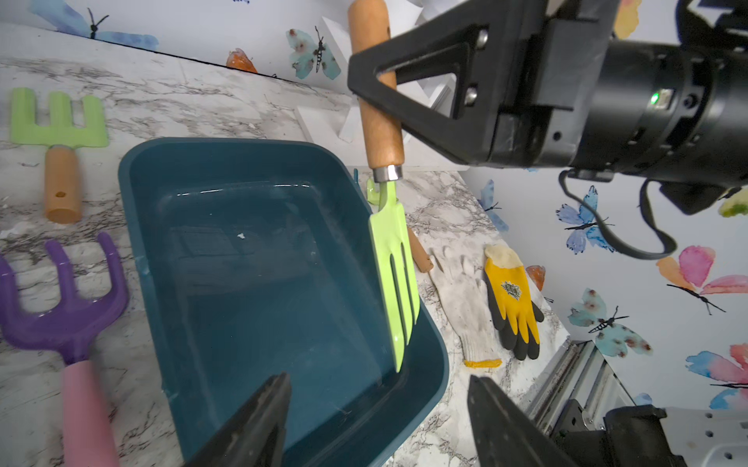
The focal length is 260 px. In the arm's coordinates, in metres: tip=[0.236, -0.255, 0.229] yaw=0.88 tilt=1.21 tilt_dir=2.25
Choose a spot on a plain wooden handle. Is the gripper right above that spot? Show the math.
Plain wooden handle: pixel (367, 16)
Spot straight below the gripper: (267, 437)
Offset right in the picture ≈ -0.040 m, ignoring height (the point only appears right of the landing spot because of the viewpoint)
Offset up in the picture ≈ 0.120 m
Picture right, in the arm's axes = (cos(yaw), sin(yaw)) = (cos(0.88), sin(0.88)) = (0.637, 0.771)
Picture up, in the arm's axes = (-sin(yaw), cos(yaw)) = (-0.771, 0.637)
Move = offset right * picture right + offset up * picture up = -0.040 * (0.637, 0.771) + 0.120 * (-0.771, 0.637) = (-0.118, 0.046) m
Goal = tip + move = (0.236, -0.255) + (-0.118, 0.046) = (0.118, -0.209) m
Length of the move = sqrt((-0.118)^2 + 0.046^2) = 0.127 m
Lined up (within 0.02 m)? 0.127 >= 0.02, so no
